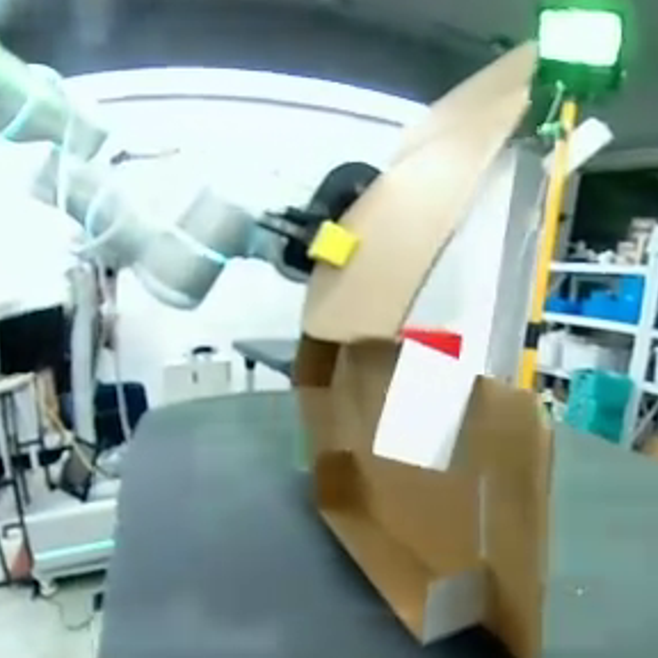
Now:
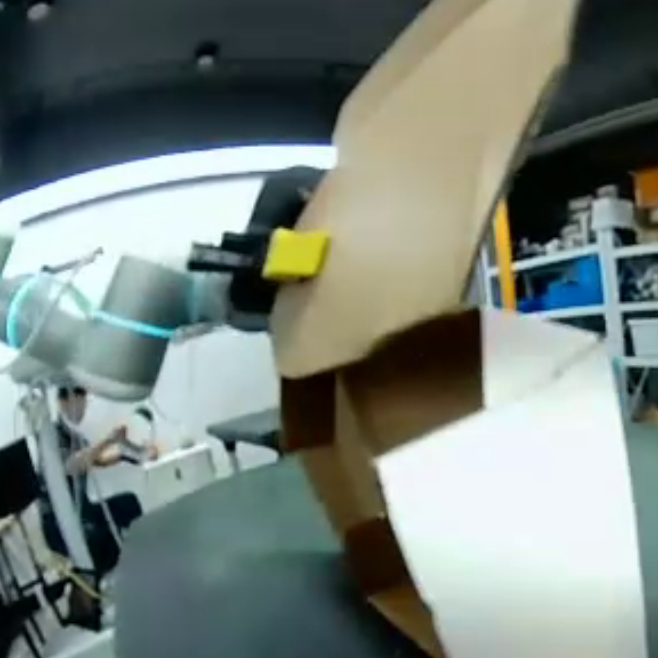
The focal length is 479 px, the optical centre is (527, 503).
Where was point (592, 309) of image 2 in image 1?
[626, 327]
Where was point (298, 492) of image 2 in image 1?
[293, 421]
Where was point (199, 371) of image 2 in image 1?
[243, 292]
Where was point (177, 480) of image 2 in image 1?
[192, 383]
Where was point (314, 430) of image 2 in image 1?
[313, 378]
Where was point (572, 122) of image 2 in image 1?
[651, 145]
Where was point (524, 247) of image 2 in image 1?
[579, 251]
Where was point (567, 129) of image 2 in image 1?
[646, 150]
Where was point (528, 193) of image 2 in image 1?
[596, 201]
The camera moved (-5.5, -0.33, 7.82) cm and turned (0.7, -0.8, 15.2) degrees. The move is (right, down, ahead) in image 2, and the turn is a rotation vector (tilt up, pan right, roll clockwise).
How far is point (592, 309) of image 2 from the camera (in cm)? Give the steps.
Match in image 1: (626, 327)
Lens distortion: too large to triangulate
Depth ~ 295.5 cm
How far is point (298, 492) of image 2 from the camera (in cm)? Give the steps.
Match in image 1: (293, 421)
Lens distortion: too large to triangulate
Depth ~ 55.8 cm
